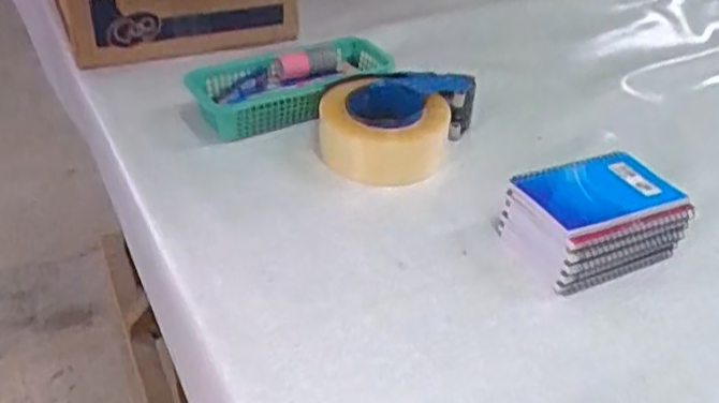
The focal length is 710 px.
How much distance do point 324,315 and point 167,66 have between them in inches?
14.68

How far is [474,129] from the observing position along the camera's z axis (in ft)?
2.395

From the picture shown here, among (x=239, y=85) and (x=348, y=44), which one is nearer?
(x=239, y=85)

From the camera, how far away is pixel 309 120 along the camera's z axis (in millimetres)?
712

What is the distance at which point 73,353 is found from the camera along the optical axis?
1385 mm

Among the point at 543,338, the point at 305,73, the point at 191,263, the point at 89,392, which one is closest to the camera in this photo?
the point at 543,338

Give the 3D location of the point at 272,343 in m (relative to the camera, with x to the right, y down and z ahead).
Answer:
(-0.063, 0.102, 0.511)

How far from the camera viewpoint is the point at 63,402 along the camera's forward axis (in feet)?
4.387

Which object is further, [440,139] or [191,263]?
[440,139]

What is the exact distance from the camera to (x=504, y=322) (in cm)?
54.3

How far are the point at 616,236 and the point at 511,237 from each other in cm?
8.7

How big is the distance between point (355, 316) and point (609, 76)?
453 millimetres

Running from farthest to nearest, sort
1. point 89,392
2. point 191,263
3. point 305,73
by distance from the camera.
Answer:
1. point 89,392
2. point 305,73
3. point 191,263

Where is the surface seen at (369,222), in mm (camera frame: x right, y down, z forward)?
(9, 18, 623)

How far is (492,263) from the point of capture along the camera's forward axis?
59.2 cm

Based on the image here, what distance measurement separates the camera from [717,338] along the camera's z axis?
523 mm

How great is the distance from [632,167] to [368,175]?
0.758 ft

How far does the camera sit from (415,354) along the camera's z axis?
1.684ft

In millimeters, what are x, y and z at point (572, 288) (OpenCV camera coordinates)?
(167, 69, 560)

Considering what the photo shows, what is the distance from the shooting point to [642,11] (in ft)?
3.189

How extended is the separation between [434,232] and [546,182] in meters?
0.103

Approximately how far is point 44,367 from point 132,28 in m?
0.929

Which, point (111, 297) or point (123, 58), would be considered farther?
point (111, 297)
